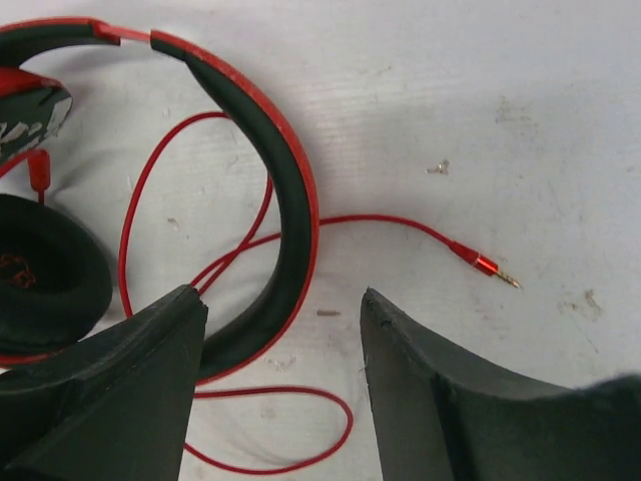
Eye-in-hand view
Which border of the image, right or left, is nearer to the black ear cushion seen at <7, 283>?
(a) left (b) right
a
After the wrist spins the camera 180 degrees about its viewing axis, where does the black ear cushion seen at <7, 283> appear, left or right?
(a) left (b) right
b
